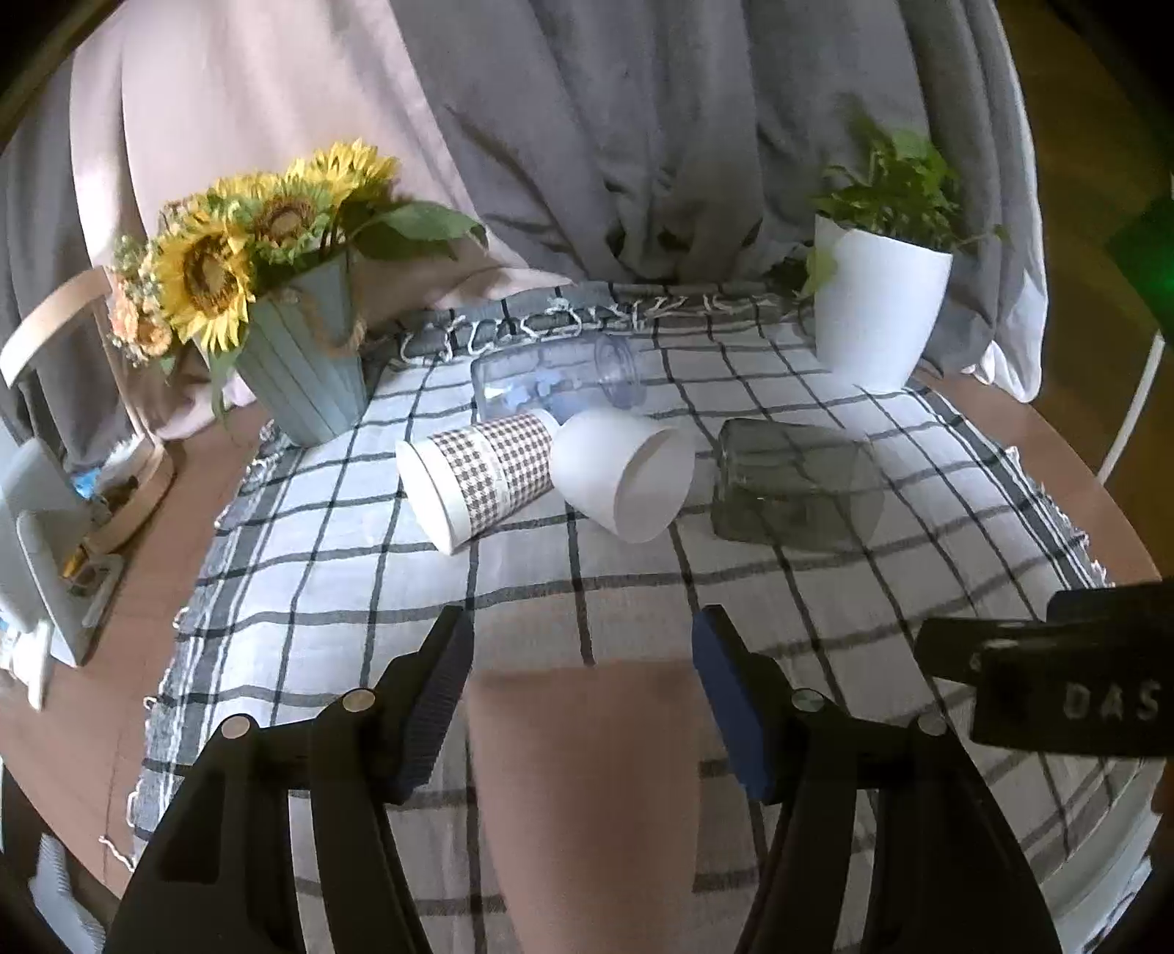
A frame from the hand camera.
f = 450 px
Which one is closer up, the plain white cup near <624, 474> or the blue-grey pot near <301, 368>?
The plain white cup
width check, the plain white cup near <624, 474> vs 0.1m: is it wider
No
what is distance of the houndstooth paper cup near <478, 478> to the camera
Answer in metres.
0.243m
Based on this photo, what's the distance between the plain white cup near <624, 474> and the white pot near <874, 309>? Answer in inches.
11.6in
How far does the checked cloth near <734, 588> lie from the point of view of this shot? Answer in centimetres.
23.6cm
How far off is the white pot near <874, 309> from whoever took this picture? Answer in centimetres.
31.2cm
